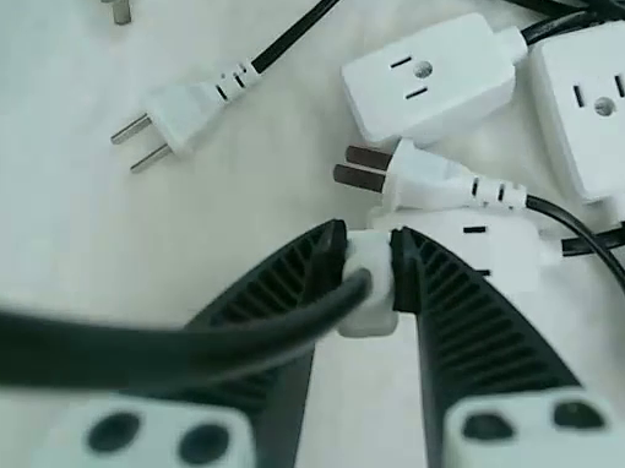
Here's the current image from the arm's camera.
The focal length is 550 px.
(1) What's the depth to the white plug located at x=425, y=87?
Solution: The depth is 6.6 in.
(2) Planning a pinch grasp: is the white plug located at x=425, y=87 narrower than the 2.7 in finger gap? Return a boolean.
Solution: True
(3) Whats the length of the white plug located at x=425, y=87
Solution: It's 2.3 in long.
(4) Distance of the two-prong plug located at x=414, y=179 from the lens?
Solution: The depth is 6.2 in.
(5) how far apart the two-prong plug located at x=414, y=179 and the white plug located at x=425, y=87
Solution: I get 1.2 in.
